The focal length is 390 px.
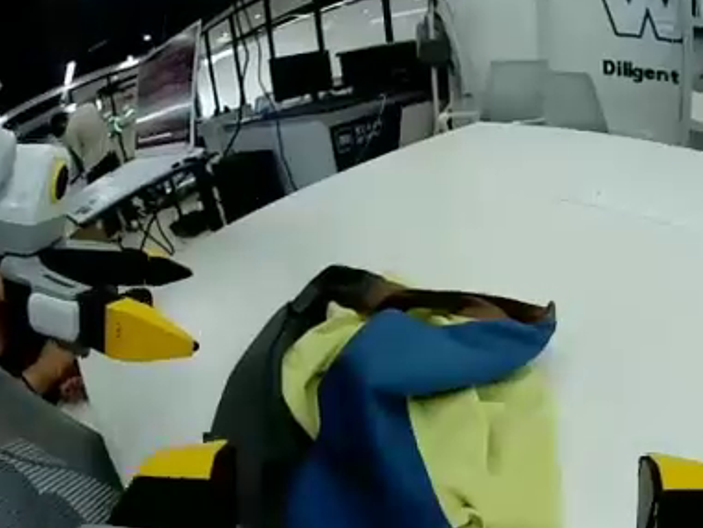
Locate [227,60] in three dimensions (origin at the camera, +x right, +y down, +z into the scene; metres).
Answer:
(-2.029, -3.087, 5.204)

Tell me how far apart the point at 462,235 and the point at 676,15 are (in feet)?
8.298

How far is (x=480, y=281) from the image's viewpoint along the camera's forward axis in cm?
36.0

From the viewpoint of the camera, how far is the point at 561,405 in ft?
0.702

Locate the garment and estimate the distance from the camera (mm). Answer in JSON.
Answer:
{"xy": [406, 434], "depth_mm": 170}

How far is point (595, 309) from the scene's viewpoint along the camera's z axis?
285mm

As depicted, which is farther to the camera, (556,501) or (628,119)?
(628,119)

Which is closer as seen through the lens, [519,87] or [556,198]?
[556,198]

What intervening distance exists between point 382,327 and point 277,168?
96.49 inches

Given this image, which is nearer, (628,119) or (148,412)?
(148,412)

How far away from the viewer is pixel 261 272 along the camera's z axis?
0.470 metres

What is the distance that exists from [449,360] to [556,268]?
21.8cm

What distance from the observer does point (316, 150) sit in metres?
2.231

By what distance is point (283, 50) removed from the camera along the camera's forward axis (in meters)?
4.400

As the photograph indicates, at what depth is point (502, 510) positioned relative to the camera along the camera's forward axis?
157 millimetres

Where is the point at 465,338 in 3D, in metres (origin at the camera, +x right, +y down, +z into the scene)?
(0.068, 0.045, 0.222)

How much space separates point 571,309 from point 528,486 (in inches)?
7.10

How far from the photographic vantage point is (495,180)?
616 mm
